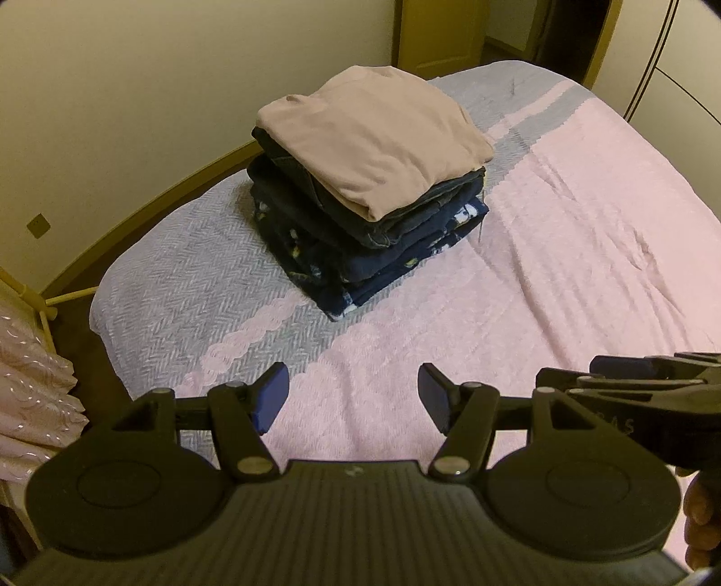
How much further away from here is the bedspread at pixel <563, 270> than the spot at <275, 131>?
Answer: Something like 14.1 centimetres.
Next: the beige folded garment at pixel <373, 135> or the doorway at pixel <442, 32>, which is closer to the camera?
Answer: Pretty sure it's the beige folded garment.
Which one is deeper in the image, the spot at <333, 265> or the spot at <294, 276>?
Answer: The spot at <294, 276> lies farther out.
